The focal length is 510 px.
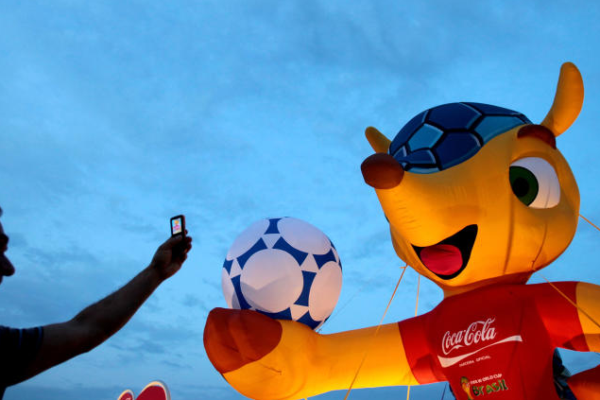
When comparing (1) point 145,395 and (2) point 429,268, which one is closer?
(2) point 429,268

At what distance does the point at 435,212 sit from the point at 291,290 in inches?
55.5

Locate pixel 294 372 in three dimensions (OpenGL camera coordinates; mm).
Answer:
(-59, -1508, -4564)

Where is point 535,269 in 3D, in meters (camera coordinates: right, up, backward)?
(2.01, -0.60, -4.69)

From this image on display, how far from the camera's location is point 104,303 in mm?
1899

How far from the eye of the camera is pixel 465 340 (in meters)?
4.35

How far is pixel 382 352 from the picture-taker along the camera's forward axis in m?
4.86

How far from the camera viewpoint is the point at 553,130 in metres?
4.71

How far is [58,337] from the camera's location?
1697 mm

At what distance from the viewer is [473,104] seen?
514 cm

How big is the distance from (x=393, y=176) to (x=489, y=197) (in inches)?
35.9

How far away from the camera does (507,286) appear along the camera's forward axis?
4552 mm

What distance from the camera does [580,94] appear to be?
4.77 meters

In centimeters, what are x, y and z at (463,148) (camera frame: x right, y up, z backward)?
(141, 45, -464)

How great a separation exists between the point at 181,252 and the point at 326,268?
2.65m

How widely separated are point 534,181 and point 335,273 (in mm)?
1875

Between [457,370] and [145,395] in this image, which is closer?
[457,370]

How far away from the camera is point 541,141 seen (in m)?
4.56

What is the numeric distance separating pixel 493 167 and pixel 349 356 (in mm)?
2104

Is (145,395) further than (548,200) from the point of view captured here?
Yes

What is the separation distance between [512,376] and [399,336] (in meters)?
1.06
